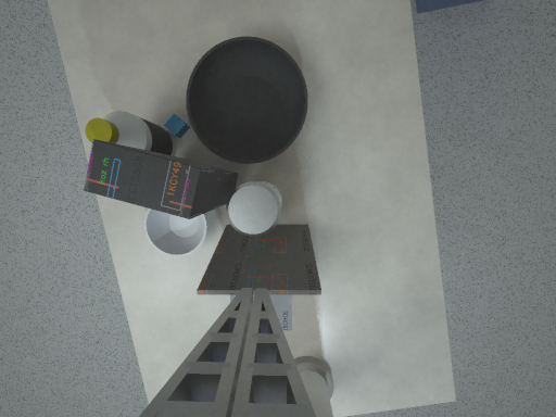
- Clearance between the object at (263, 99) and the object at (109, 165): 1.5 cm
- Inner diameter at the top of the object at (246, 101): 16.3 cm
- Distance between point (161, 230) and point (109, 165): 20.5 cm
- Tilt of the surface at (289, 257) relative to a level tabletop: 74 deg
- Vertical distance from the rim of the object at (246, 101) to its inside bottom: 4.4 cm
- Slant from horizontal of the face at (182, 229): 1 deg
